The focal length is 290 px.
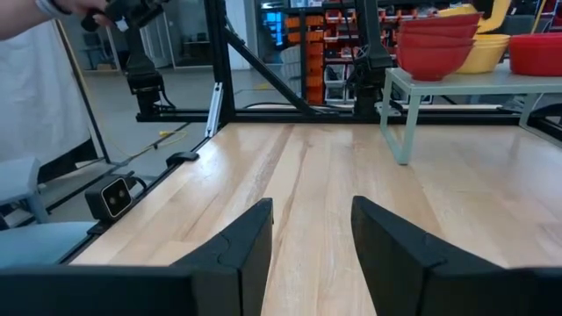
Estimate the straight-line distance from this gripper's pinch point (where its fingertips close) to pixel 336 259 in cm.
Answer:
21.7

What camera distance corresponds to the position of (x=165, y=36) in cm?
466.5

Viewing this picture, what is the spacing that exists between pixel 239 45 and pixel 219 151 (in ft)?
0.888

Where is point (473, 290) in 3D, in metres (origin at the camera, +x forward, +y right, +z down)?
(0.046, 0.032, 0.022)

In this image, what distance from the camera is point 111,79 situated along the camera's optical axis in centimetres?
480.6

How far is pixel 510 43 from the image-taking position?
0.480 meters

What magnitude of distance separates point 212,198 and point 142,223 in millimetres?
99

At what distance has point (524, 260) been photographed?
0.286 meters

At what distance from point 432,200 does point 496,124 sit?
16.04 inches

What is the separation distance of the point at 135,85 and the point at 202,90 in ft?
11.514

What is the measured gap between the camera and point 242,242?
0.223 ft

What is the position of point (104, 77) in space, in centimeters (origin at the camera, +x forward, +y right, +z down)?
(462.5, -292.9, -135.5)

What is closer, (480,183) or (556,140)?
(480,183)

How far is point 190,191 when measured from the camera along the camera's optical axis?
449 mm

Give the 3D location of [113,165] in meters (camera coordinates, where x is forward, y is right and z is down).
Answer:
(2.830, -1.691, 0.056)

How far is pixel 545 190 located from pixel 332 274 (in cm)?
35.0

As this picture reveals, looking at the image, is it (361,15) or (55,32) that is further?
(55,32)

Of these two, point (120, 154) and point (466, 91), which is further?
point (120, 154)

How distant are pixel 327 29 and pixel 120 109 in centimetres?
312.8

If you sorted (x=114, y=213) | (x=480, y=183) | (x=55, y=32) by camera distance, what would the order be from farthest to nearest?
(x=55, y=32) → (x=480, y=183) → (x=114, y=213)

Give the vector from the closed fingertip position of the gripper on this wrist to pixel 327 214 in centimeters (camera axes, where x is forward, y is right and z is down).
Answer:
(26.5, 5.0, 5.4)

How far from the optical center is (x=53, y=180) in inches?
99.49

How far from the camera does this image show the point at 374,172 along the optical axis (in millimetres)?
473

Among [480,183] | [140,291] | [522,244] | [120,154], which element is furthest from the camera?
[120,154]

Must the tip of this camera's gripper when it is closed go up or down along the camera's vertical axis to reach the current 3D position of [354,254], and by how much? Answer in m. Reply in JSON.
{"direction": "down", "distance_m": 0.084}

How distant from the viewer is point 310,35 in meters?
2.446

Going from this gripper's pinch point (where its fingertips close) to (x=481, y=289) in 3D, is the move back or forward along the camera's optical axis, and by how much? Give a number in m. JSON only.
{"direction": "back", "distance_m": 0.065}
